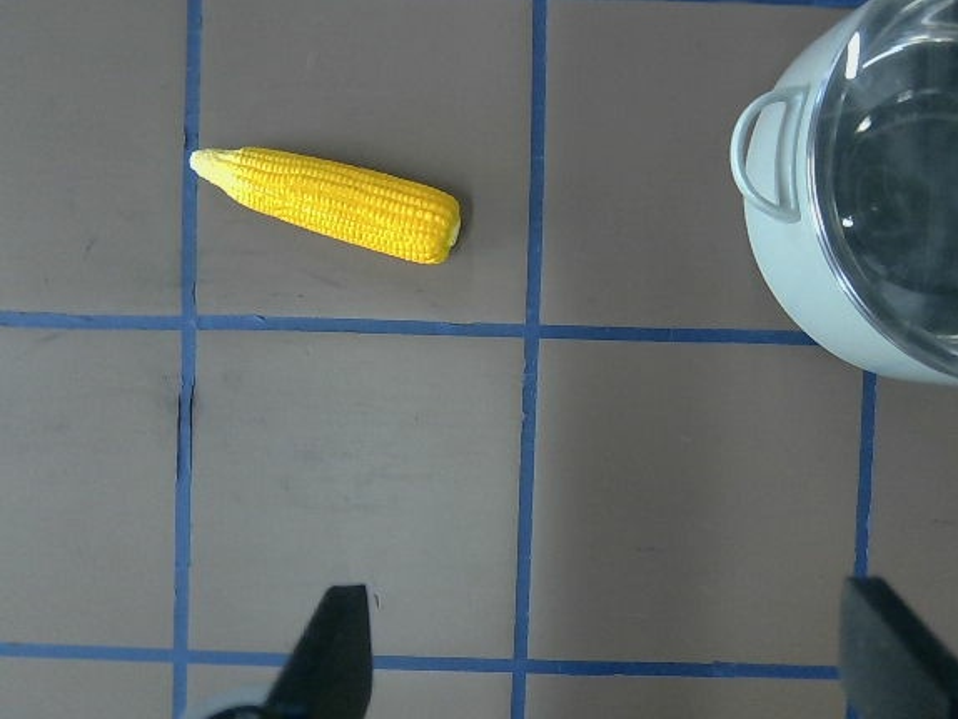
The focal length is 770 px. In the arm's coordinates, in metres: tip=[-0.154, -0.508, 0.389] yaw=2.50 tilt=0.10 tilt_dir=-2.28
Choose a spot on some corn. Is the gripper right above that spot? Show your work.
Corn: pixel (388, 214)
Spot straight below the gripper: (553, 398)
Gap right in the image ≈ -0.106 m
Gap up in the image ≈ 0.124 m
Image right, in the arm's axes = (cos(yaw), sin(yaw)) = (cos(2.50), sin(2.50)) = (-0.801, 0.598)
Image up, in the arm's axes = (-sin(yaw), cos(yaw)) = (-0.598, -0.801)
Move = gap right * image right + gap up * image up = -0.106 * (-0.801, 0.598) + 0.124 * (-0.598, -0.801) = (0.011, -0.163) m
Target = tip + move = (-0.154, -0.508) + (0.011, -0.163) = (-0.143, -0.671) m
Length of the move = sqrt(0.011^2 + (-0.163)^2) = 0.163 m
Lined up (within 0.02 m)? 0.163 >= 0.02, so no
